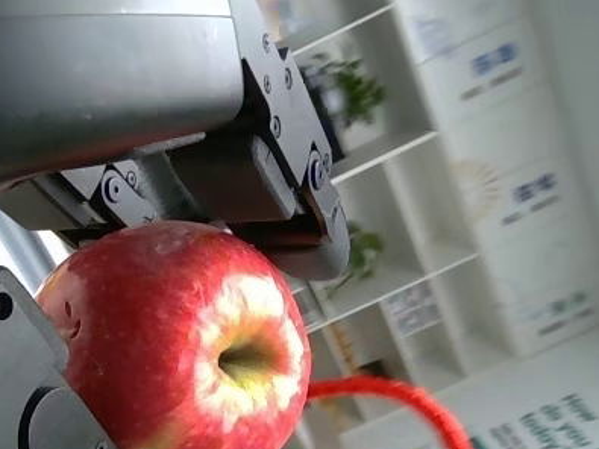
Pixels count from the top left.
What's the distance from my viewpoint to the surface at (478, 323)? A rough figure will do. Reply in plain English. That's 421 centimeters.
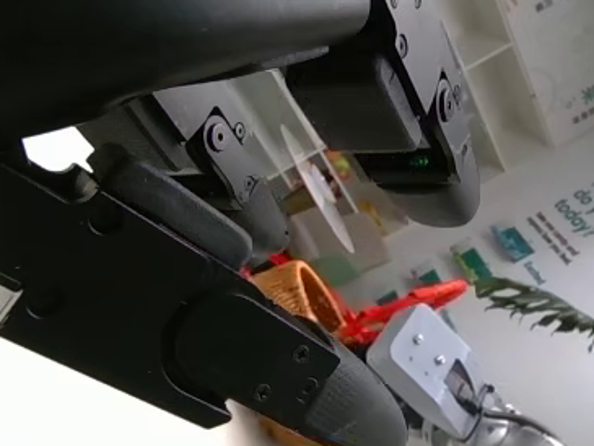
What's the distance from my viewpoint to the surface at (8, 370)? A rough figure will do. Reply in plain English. That's 31 centimeters.
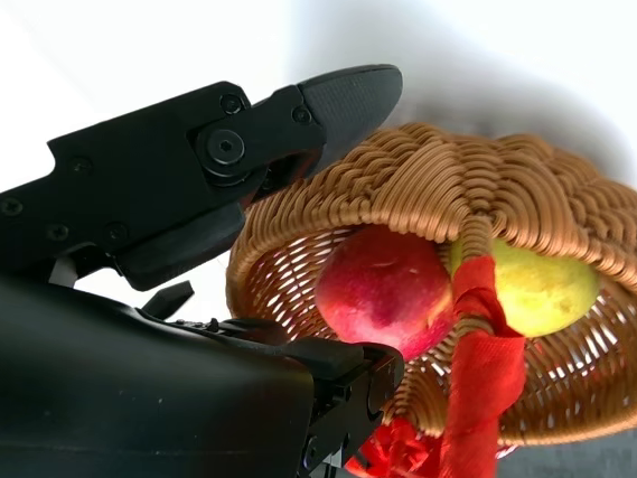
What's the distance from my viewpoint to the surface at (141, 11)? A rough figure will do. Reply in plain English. That's 21 centimeters.
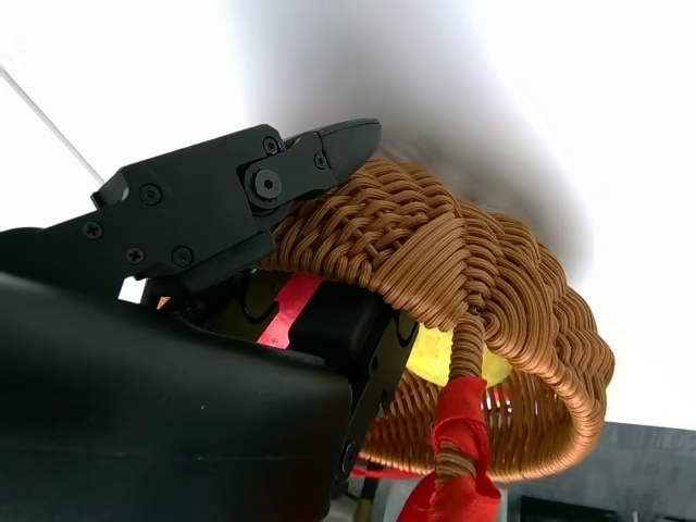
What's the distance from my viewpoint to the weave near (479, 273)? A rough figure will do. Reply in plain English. That's 13 centimeters.
